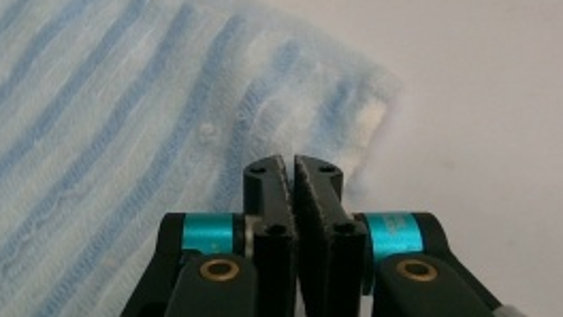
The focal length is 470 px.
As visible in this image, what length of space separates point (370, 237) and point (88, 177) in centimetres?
7.8

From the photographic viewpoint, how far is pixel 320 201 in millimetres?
83

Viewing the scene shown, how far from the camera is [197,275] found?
0.215 ft

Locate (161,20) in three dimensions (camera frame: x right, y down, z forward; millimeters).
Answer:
(-38, -44, 146)

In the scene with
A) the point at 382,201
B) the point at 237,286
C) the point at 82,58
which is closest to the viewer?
the point at 237,286

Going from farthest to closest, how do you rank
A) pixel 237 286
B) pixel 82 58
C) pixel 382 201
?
1. pixel 82 58
2. pixel 382 201
3. pixel 237 286

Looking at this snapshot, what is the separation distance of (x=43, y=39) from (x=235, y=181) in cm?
8.1

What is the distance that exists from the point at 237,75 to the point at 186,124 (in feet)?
0.07

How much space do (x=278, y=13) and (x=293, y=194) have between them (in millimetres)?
71

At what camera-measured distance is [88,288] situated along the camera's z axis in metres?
0.11

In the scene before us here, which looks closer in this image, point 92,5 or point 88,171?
point 88,171

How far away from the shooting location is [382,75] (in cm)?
13.6

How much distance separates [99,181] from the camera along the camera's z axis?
11.9cm

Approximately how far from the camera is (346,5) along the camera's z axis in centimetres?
15.0

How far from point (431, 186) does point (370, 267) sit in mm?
50

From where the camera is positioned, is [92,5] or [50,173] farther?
[92,5]

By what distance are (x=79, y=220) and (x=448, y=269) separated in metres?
0.09

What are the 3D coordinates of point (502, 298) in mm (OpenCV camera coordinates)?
(49, 32, 107)

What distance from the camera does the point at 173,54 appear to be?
14.0 centimetres

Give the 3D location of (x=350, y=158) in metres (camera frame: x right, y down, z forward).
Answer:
(0.018, 0.000, 0.124)

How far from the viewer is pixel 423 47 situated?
0.465 ft

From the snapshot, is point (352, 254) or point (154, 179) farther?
point (154, 179)

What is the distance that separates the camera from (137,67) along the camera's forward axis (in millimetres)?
137
